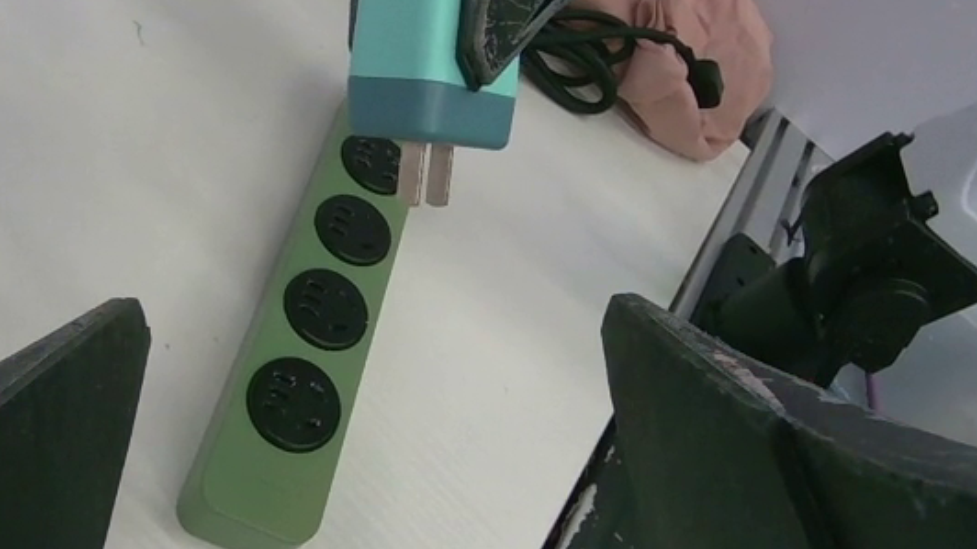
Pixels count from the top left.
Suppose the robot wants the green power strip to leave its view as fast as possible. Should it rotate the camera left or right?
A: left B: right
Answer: B
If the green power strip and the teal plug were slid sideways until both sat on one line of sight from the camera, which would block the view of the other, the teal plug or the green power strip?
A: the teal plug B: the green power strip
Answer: A
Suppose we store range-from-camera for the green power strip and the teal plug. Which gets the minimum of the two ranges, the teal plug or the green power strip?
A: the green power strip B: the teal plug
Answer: B
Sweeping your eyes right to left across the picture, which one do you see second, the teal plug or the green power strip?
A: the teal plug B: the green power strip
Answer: B
